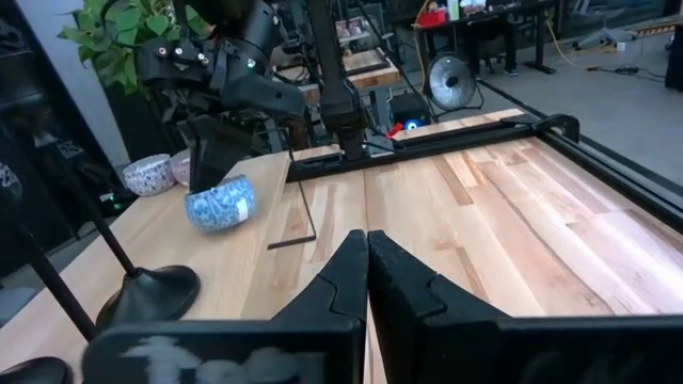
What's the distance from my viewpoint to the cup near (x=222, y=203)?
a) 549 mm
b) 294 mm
b) 294 mm
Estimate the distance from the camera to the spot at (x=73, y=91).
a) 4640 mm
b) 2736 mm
b) 2736 mm
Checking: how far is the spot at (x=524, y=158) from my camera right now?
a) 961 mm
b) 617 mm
b) 617 mm
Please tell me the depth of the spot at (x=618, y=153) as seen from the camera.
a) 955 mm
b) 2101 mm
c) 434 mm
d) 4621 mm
b) 2101 mm
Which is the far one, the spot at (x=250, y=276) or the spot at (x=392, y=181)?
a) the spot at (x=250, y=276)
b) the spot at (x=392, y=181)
b) the spot at (x=392, y=181)
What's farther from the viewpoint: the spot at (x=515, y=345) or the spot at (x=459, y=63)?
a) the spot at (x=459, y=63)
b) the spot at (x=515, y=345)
a) the spot at (x=459, y=63)
